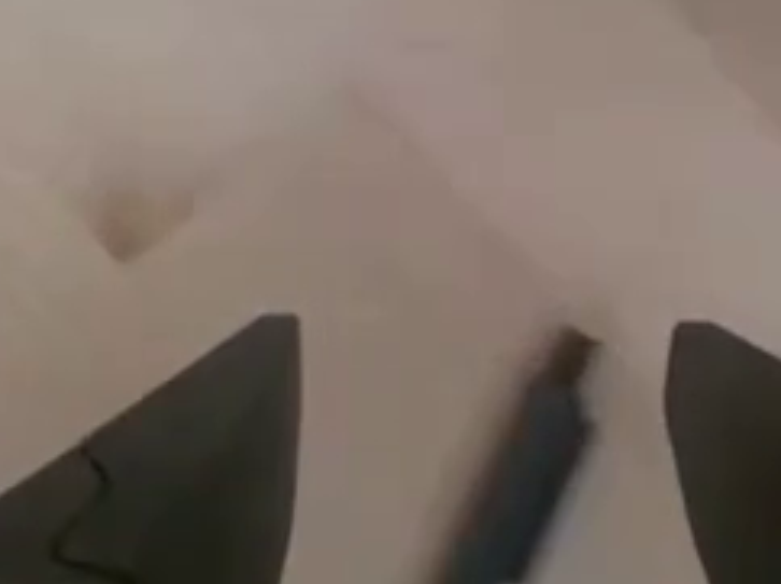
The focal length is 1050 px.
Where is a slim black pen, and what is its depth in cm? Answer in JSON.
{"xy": [482, 540], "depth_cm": 17.6}
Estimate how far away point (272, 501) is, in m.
0.087
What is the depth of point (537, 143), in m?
0.181
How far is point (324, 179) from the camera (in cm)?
17.9
